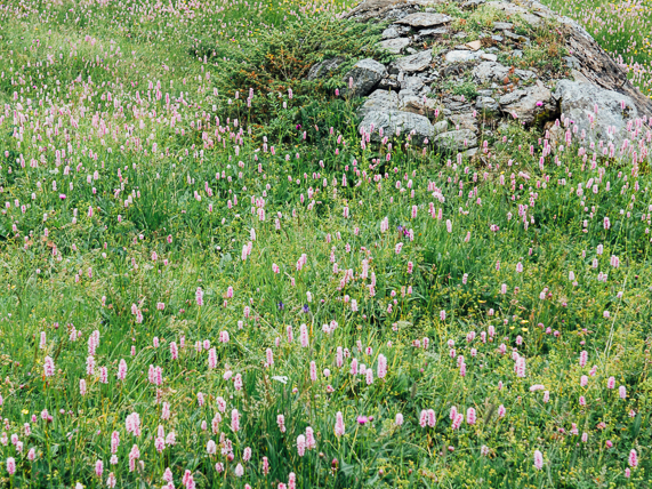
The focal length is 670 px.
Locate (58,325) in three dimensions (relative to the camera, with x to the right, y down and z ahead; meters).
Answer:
(-1.77, 0.54, 4.31)

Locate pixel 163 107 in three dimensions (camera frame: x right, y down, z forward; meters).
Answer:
(-2.32, -1.94, 9.44)

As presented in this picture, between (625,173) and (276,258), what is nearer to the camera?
(276,258)

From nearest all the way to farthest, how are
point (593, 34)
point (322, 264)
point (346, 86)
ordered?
point (322, 264), point (346, 86), point (593, 34)

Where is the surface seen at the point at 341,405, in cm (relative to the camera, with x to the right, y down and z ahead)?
(8, 89, 375)

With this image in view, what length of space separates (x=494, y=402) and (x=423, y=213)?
2.69 metres

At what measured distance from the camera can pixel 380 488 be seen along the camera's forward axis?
3.27 m

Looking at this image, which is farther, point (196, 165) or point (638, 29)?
point (638, 29)

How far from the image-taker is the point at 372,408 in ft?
12.5

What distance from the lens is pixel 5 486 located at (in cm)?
302

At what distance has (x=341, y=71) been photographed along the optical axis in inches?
336

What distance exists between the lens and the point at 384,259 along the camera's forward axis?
528cm

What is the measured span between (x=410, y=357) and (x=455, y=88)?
4.47m

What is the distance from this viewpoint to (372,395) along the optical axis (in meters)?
3.92

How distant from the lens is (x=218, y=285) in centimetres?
509

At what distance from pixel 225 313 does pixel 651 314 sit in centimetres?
299

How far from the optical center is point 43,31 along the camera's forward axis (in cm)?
1279

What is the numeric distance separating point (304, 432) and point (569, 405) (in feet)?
5.22

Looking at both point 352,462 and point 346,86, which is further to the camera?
point 346,86

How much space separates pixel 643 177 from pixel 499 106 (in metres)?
1.83

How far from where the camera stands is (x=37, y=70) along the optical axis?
1065 centimetres

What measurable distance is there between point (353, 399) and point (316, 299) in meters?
1.18

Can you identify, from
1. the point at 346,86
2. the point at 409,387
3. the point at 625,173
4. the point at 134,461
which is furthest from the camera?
the point at 346,86
